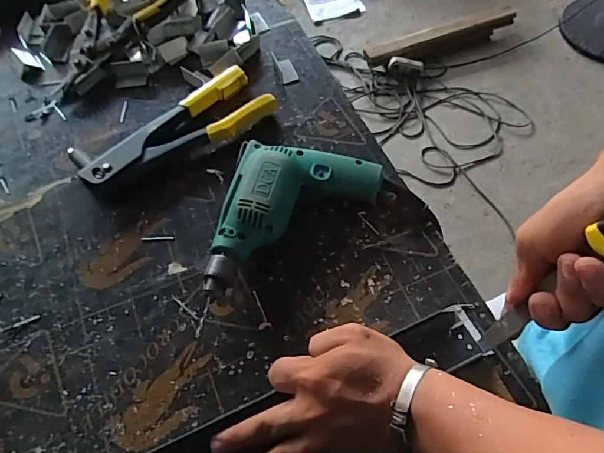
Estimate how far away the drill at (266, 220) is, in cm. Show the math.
Edge pixels: (203, 283), (382, 166)
True size ≈ 22.3 cm
Size in the image = √((382 − 203)² + (283 − 166)²) = 214 px
Focal length ≈ 450 px
Depth = focal length × true size / size in the image = 450 × 22.3 / 214 = 46.9 cm
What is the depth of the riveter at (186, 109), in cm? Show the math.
Edge pixels: (88, 185), (270, 93)
True size ≈ 25.4 cm
Size in the image = √((270 − 88)² + (185 − 93)²) = 204 px
Depth = focal length × true size / size in the image = 450 × 25.4 / 204 = 56.0 cm
